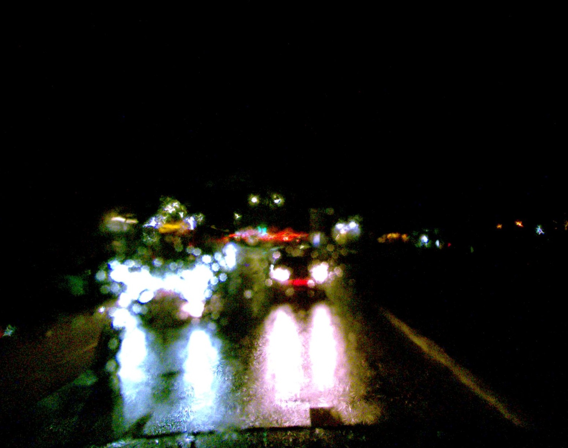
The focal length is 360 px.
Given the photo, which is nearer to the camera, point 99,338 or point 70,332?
point 70,332

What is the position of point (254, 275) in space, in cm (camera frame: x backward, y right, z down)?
(-1830, -150, 262)

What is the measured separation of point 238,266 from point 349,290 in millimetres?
14969

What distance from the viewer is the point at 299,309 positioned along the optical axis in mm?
10325

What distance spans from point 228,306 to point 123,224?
17.6 m

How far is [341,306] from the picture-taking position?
352 inches

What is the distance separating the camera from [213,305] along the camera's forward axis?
9562 millimetres

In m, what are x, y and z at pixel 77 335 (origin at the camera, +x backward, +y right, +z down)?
(-3.83, -2.16, 1.16)

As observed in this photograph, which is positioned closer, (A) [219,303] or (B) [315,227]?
(A) [219,303]

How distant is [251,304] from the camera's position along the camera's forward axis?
1013cm

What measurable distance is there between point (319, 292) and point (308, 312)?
0.65 meters

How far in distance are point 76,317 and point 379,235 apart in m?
72.3

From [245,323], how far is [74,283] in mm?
3936

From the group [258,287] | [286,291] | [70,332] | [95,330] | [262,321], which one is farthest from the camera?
[258,287]

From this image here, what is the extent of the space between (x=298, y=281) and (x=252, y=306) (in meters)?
1.61

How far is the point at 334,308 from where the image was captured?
876 centimetres

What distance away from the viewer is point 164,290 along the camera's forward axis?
27.2 ft

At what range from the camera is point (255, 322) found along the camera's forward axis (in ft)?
25.4

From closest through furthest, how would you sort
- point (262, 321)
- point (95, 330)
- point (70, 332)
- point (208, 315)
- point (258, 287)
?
point (70, 332), point (95, 330), point (262, 321), point (208, 315), point (258, 287)

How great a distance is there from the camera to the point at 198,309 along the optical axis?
841 centimetres

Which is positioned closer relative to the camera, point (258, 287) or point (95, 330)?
point (95, 330)

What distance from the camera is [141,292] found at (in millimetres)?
8173

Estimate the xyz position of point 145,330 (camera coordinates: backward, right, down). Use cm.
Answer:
(-794, -303, 234)
